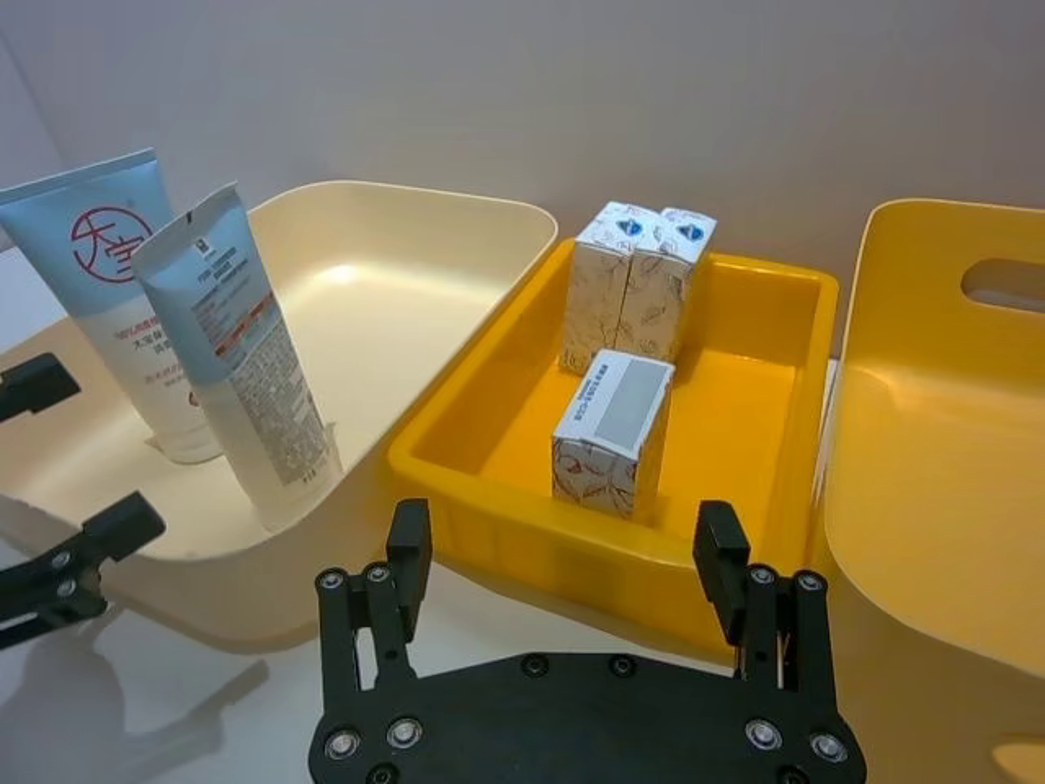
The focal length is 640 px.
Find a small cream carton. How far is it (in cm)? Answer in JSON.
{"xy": [608, 441], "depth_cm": 24.4}
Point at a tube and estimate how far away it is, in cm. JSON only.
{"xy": [77, 224], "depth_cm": 31.1}
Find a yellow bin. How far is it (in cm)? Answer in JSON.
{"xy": [474, 449], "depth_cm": 36.1}
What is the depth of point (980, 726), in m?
0.172
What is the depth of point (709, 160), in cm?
40.7
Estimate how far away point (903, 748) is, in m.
0.200
